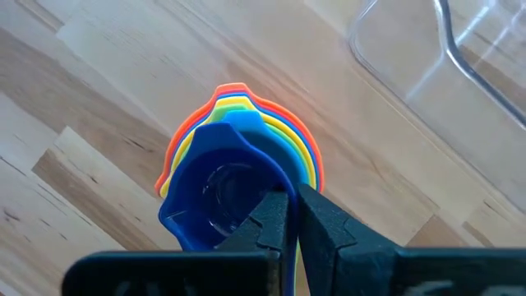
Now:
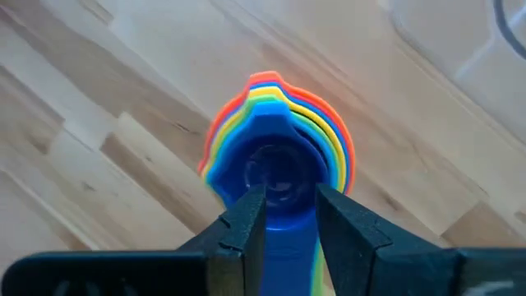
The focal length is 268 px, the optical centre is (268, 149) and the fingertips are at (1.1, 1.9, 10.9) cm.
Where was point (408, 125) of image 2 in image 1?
[367, 142]
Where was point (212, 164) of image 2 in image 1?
[172, 179]
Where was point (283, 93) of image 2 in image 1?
[252, 104]
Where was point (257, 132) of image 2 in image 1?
[224, 143]
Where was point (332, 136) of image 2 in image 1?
[302, 147]
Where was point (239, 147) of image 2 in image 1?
[203, 159]
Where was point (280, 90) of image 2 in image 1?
[250, 101]
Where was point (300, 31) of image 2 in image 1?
[263, 49]
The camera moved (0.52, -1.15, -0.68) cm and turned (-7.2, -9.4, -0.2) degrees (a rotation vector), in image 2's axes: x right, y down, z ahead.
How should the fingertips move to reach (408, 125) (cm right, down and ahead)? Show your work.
Same point in image 1: (367, 142)
Lens distortion: small
With the camera's turn undone = (367, 142) rotated by (7.2, 9.4, 0.2) degrees = (422, 106)
Parallax in y = 106 - 125 = -19 px
Pixels from centre = 106 - 149 = -43 px
Depth = (focal length * move down - pixels from centre * move ahead) / parallax = (268 * (-1.15) - (-43) * (-0.68)) / (-19) = (-308.2 - 29.24) / (-19) = -337.44 / (-19) = 17.8 cm
Right of the camera: about 9.5 cm
Down from the camera: about -1.6 cm
Offset = (right, down, depth) - fingertips = (9.5, -1.6, 17.8) - (1.1, 1.9, 10.9) = (8.4, -3.5, 6.9) cm
Between the fingers? no
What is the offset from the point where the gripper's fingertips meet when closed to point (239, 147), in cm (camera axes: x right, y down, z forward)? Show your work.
Same point in image 1: (203, 159)
Lens distortion: small
With the camera's turn undone = (203, 159) rotated by (7.2, 9.4, 0.2) degrees = (248, 125)
Parallax in y = 125 - 147 = -22 px
Pixels from centre = 125 - 149 = -24 px
Depth = (focal length * move down - pixels from centre * move ahead) / parallax = (268 * (-1.15) - (-24) * (-0.68)) / (-22) = (-308.2 - 16.32) / (-22) = -324.52 / (-22) = 14.8 cm
Right of the camera = (x - centre x) * depth / focal length = (239 - 268) * 14.8 / 268 = -1.6 cm
Down from the camera = (y - centre y) * depth / focal length = (147 - 149) * 14.8 / 268 = -0.1 cm
Offset = (right, down, depth) - fingertips = (-1.6, -0.1, 14.8) - (1.1, 1.9, 10.9) = (-2.7, -2.0, 3.9) cm
Between the fingers? no
